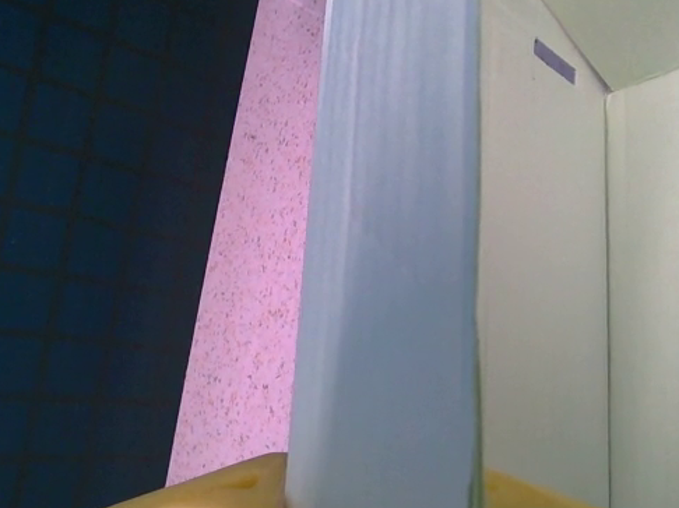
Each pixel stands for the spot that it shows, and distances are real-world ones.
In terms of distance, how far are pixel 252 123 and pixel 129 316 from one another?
0.150m

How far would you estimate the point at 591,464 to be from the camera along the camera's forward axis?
0.139 m

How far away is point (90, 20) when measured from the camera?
34.1cm

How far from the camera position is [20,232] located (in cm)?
32.2

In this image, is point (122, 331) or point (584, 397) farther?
point (122, 331)

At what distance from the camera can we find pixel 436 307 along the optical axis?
65mm

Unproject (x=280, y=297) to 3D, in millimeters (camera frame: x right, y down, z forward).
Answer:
(-31, 24, 290)

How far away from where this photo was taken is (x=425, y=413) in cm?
6.2

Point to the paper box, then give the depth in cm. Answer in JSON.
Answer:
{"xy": [386, 270], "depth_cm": 7.0}

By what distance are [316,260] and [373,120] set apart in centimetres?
2.1

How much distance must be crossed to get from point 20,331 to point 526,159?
305 millimetres

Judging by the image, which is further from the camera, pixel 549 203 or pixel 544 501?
pixel 549 203

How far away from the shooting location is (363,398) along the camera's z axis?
0.220 ft

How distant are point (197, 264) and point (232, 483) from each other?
1.040 ft

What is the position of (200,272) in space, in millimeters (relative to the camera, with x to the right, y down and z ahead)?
(-97, 13, 381)

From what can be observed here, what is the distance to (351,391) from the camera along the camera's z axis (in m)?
0.068

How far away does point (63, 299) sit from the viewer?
13.19 inches

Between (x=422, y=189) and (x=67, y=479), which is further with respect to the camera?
(x=67, y=479)
